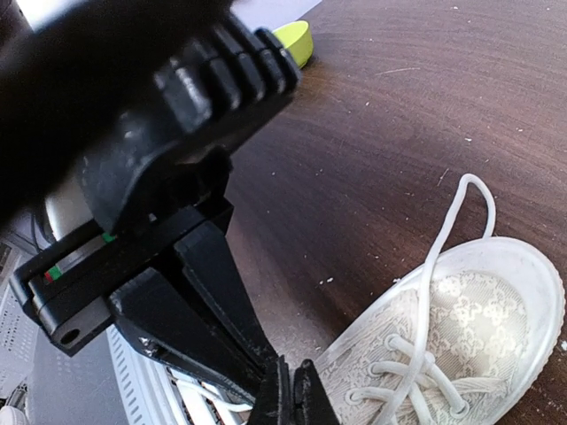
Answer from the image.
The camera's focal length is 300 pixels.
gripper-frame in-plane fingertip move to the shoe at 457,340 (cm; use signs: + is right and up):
(8.1, -2.0)
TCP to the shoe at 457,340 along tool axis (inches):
0.9
